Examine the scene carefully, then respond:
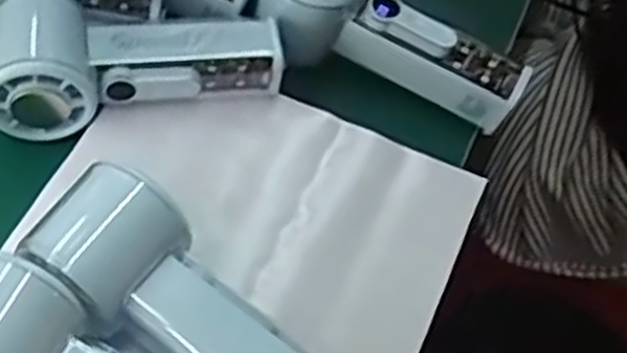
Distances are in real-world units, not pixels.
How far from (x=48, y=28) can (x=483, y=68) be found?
0.754 feet

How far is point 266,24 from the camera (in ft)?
1.465

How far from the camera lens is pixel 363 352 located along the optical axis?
0.392 metres

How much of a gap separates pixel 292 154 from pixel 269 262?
0.065m

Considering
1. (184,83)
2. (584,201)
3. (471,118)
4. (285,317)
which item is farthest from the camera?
(584,201)

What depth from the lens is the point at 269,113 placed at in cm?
45.1

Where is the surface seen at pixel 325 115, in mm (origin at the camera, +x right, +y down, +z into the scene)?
(5, -32, 455)

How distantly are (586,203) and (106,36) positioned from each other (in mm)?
451

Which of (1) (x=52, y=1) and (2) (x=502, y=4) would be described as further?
(2) (x=502, y=4)

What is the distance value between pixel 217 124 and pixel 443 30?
129 mm

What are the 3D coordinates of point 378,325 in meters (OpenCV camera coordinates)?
(0.030, 0.072, 0.404)

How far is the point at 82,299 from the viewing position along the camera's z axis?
32.1cm

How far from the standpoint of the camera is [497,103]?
0.465 meters

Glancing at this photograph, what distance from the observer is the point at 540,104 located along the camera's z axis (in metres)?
0.761

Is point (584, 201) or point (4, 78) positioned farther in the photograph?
point (584, 201)

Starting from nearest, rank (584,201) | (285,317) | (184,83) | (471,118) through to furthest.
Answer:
1. (285,317)
2. (184,83)
3. (471,118)
4. (584,201)

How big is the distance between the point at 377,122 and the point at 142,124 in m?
0.147

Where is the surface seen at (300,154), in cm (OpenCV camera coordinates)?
(-0.8, -1.1, 44.0)

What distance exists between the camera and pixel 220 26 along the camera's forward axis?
44.5 cm

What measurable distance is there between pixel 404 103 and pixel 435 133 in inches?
1.03

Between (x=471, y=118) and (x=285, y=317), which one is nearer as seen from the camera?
(x=285, y=317)

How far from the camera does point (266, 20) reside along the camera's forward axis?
448 mm

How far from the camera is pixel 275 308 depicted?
1.282 ft
